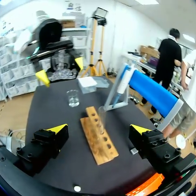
Q: How much further from the lens than the spot at (124,139) is the spot at (140,99)?
A: I'd say 152.5 centimetres.
Q: Looking at this photo, what's the depth of the pipette at (123,85)?
A: It's about 33.2 centimetres away.
Q: So how far away from us is the spot at (93,165) in this picture?
A: About 25.2 centimetres.
